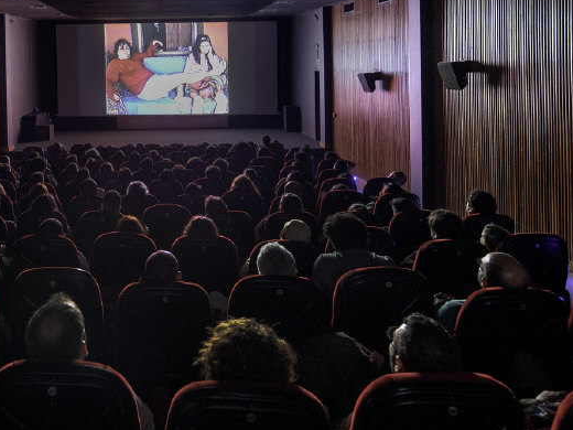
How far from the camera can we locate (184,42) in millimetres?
23414

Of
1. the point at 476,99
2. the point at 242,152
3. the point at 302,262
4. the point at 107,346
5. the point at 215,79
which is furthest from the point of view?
the point at 215,79

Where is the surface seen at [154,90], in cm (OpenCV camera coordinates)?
(-393, -370, 2393)

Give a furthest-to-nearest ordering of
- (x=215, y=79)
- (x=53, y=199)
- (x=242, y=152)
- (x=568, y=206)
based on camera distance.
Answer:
(x=215, y=79) → (x=242, y=152) → (x=568, y=206) → (x=53, y=199)

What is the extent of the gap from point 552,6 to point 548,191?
2.02m

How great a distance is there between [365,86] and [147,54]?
949 centimetres

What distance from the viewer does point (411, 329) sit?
2889 millimetres

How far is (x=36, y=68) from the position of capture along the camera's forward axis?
2432 cm

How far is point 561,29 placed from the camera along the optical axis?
903cm

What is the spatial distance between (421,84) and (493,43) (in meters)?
2.26

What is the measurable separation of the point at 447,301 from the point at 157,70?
2046cm

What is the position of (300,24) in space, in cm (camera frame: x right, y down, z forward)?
(38, -558, 2400)

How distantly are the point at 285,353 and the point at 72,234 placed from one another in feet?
17.7

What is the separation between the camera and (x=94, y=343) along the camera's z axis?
4596 millimetres

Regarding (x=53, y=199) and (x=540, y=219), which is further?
(x=540, y=219)

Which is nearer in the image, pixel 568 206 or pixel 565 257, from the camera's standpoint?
pixel 565 257

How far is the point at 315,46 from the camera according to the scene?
21690 millimetres

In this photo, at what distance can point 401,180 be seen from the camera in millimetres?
10035

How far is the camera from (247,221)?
24.1 feet

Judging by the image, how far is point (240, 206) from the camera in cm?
886

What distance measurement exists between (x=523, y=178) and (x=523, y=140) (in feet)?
1.45

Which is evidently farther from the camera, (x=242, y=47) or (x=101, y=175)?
(x=242, y=47)

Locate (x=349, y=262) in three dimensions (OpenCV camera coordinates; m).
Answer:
(0.39, 0.30, 5.32)
